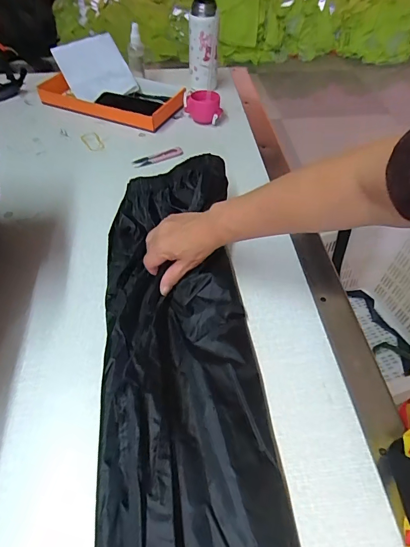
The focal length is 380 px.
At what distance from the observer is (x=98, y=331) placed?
19.28 inches

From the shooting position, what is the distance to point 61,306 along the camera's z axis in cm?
51.8

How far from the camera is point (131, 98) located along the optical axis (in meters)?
0.903

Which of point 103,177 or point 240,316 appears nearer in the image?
point 240,316

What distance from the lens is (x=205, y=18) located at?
2.671 feet

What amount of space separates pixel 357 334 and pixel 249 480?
26.2 centimetres

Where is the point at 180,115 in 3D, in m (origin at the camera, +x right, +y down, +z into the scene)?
(-0.055, -0.354, 0.841)

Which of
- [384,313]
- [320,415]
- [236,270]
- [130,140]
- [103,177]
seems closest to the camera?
[320,415]

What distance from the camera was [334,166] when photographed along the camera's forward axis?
37.5 centimetres

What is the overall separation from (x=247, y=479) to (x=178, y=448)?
0.071 meters

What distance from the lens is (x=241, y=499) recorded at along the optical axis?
330mm

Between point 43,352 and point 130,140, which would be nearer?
point 43,352

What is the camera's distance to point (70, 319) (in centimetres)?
50.4

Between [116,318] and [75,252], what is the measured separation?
16.9 cm

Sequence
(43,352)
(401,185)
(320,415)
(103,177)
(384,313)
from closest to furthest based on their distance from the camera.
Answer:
(401,185) < (320,415) < (43,352) < (103,177) < (384,313)

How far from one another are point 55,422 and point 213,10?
2.776ft

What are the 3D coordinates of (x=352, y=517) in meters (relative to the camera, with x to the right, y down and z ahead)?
(0.139, 0.229, 0.354)

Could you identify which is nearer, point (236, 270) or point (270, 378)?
point (270, 378)

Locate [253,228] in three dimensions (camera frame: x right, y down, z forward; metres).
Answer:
(0.058, -0.053, 0.446)

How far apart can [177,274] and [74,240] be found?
0.641ft

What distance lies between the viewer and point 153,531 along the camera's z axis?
0.301 m

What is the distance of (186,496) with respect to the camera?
1.098 feet

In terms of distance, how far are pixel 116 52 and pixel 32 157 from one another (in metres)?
0.370
